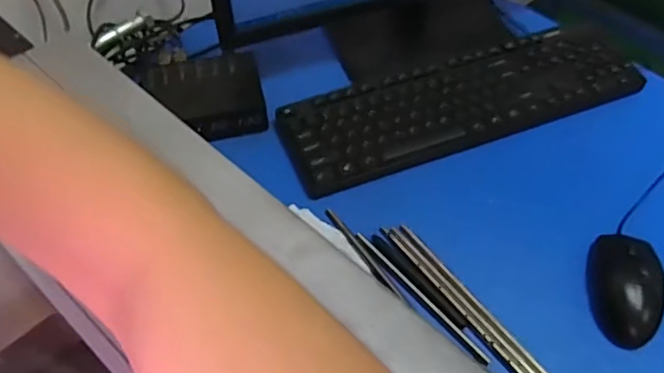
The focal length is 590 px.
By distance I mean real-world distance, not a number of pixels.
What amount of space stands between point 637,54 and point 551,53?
4.493 ft

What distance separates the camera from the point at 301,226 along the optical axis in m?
0.360

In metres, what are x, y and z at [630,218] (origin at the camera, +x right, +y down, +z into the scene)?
(0.303, 0.032, 0.596)

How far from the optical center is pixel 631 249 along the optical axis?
54.5cm

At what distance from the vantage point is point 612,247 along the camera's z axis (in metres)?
0.548

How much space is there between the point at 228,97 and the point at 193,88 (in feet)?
0.134

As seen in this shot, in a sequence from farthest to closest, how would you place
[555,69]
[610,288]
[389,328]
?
[555,69], [610,288], [389,328]

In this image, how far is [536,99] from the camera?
0.665 m

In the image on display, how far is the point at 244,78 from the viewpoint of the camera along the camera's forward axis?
2.184 feet

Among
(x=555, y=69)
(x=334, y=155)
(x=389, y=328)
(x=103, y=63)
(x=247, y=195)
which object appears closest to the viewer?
(x=389, y=328)

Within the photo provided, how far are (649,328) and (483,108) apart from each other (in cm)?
28.1

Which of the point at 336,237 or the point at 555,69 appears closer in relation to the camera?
the point at 336,237

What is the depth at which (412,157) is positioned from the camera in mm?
632

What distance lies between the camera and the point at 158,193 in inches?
7.67

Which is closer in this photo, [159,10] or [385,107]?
[385,107]

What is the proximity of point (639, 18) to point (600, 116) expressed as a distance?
1.432 metres

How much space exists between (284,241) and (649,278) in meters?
0.366

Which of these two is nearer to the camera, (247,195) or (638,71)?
(247,195)

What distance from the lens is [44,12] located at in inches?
28.21

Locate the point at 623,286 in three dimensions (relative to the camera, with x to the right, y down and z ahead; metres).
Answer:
(0.263, 0.091, 0.528)

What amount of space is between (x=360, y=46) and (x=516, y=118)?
0.721 ft

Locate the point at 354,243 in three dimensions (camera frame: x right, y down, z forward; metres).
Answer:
(0.022, 0.056, 0.581)

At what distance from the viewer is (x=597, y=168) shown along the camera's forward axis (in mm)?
617
